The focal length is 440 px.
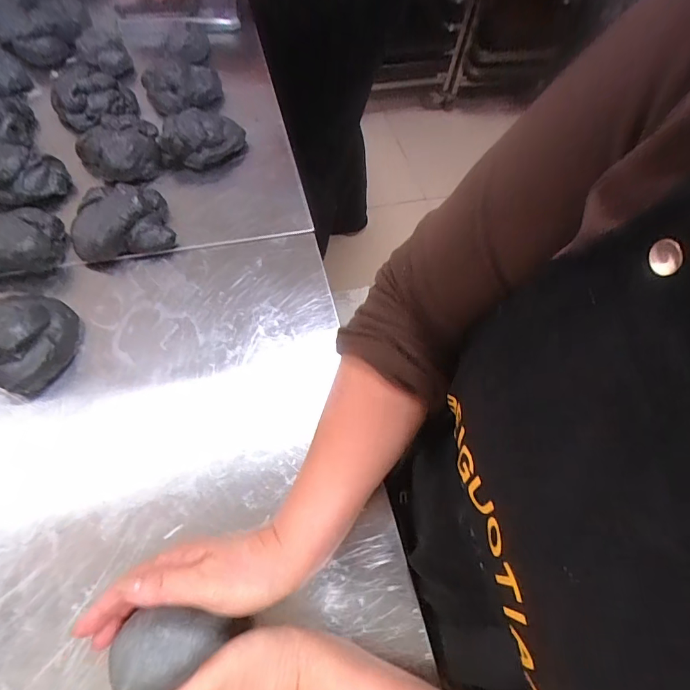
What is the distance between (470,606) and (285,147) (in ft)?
1.79

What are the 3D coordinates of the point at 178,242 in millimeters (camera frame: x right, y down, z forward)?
(-184, -113, 490)

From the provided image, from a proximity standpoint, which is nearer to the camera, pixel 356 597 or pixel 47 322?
pixel 356 597

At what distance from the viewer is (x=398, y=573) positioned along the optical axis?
349 mm

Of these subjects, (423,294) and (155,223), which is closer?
(423,294)

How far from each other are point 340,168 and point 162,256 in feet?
2.87

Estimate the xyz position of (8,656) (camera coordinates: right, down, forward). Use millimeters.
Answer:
(-235, 218, 310)

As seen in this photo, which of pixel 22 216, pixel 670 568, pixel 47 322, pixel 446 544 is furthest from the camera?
pixel 22 216

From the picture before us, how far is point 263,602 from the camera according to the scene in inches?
10.57

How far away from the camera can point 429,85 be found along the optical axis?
222.5cm

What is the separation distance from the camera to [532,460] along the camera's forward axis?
19.3 cm

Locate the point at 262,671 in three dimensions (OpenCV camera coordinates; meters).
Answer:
(-0.047, 0.184, 0.250)

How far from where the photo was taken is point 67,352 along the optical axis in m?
0.41

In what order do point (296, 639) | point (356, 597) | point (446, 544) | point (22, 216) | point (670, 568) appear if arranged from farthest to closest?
point (22, 216), point (356, 597), point (446, 544), point (296, 639), point (670, 568)

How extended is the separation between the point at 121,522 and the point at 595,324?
0.36 meters

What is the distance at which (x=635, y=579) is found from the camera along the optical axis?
154 millimetres

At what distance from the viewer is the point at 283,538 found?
28.5 cm

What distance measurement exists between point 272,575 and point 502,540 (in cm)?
14.7

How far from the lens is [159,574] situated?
270mm

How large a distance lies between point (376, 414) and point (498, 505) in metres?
0.11

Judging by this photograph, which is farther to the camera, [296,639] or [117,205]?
[117,205]

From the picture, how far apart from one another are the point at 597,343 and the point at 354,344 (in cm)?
16.7

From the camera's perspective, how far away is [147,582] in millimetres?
268
